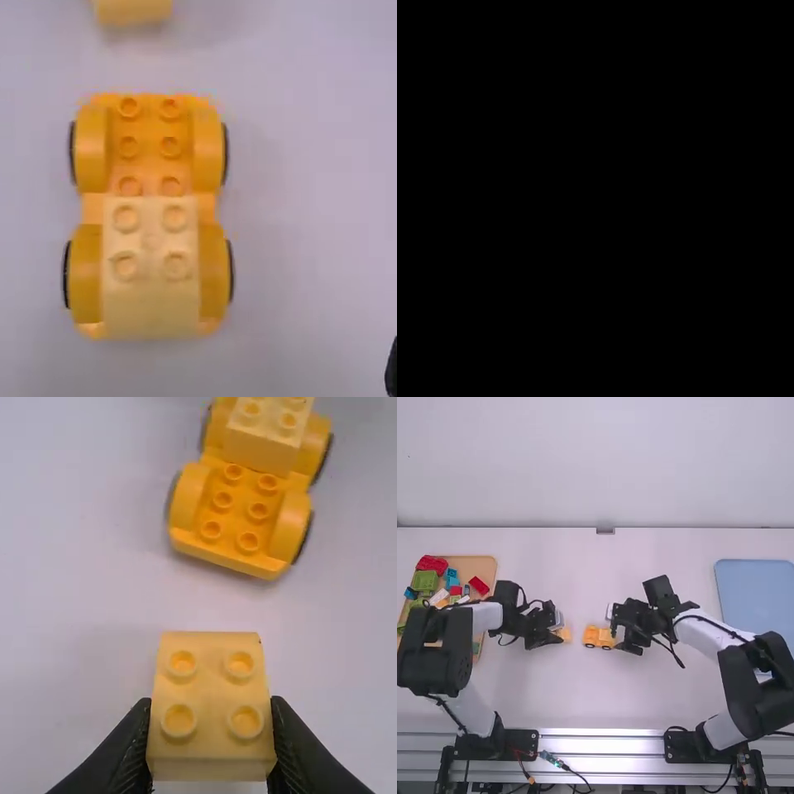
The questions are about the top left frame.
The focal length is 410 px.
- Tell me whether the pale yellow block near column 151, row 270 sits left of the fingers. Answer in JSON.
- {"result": true}
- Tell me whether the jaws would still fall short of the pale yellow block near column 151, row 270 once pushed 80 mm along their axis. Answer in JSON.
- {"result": false}
